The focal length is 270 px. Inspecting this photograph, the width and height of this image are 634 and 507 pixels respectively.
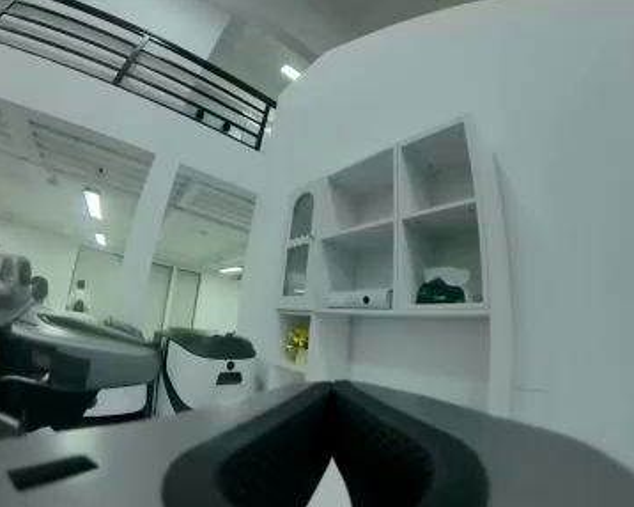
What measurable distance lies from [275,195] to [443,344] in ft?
5.668

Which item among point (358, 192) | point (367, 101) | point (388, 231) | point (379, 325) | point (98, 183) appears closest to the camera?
point (388, 231)

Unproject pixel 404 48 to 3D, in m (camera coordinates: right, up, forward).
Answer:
(0.554, 1.317, 1.415)

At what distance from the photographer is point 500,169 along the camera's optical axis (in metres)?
0.847

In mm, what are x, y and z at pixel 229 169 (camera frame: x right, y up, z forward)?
(-832, 792, 2408)

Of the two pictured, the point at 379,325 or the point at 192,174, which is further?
the point at 192,174

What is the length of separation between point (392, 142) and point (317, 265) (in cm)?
75.2

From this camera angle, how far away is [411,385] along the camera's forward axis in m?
0.936

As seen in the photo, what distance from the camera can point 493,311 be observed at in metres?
0.591

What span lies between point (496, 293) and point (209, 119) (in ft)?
10.261

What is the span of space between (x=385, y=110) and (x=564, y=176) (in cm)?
101.7

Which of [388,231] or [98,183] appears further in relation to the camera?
[98,183]

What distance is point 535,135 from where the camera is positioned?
75.5 cm

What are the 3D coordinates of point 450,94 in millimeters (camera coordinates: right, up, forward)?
(630, 753, 1071)

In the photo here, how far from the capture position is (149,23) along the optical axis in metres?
2.125

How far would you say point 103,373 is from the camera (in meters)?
0.133

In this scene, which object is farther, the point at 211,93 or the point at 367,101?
the point at 211,93

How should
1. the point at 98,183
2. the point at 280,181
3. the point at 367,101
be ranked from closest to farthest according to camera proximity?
the point at 367,101, the point at 280,181, the point at 98,183

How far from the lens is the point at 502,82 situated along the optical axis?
2.881 ft

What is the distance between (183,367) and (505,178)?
1.763 metres

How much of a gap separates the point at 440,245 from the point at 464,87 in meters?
0.767

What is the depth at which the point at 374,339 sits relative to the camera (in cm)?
112.1

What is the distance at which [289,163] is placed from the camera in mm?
2137
